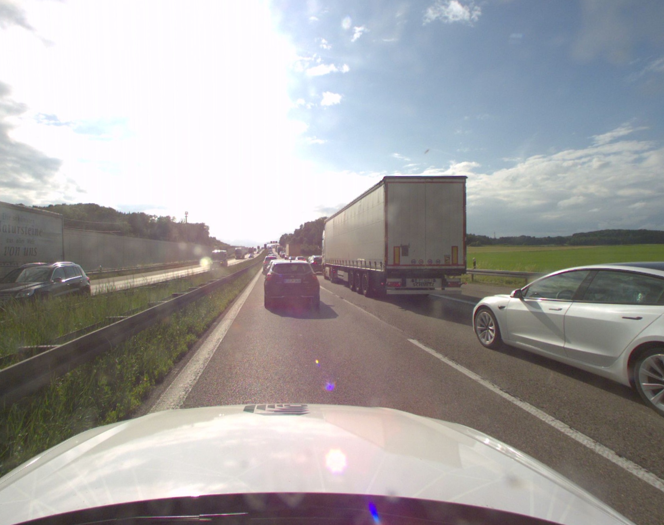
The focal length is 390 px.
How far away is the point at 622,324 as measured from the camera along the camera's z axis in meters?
4.63

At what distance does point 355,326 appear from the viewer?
874 cm

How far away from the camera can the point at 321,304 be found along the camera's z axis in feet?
41.7

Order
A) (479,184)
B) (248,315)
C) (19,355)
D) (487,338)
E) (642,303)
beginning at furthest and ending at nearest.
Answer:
(479,184) → (248,315) → (487,338) → (642,303) → (19,355)

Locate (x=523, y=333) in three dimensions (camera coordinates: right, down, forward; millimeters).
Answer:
(2670, 1007, 6155)

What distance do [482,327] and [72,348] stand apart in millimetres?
6262

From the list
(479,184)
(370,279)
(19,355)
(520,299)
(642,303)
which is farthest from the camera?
(370,279)

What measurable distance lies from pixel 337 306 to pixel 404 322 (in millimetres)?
3427

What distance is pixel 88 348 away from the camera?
395 centimetres

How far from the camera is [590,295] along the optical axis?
513 centimetres

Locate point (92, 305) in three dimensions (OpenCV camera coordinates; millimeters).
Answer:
(-3517, 622, 5258)

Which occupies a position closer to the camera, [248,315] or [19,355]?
[19,355]

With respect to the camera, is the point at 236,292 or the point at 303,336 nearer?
the point at 303,336

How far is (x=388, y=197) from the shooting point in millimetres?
12761

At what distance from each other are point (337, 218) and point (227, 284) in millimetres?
7080

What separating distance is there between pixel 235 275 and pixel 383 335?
15.5m

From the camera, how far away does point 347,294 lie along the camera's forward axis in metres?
16.3

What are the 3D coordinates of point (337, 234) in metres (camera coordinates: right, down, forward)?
(0.16, -1.47, 21.19)

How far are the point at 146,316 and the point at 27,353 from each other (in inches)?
113

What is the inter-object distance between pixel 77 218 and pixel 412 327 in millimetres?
18282

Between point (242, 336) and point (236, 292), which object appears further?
point (236, 292)

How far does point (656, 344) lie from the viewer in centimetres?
434

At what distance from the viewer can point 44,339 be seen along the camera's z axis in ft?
11.5
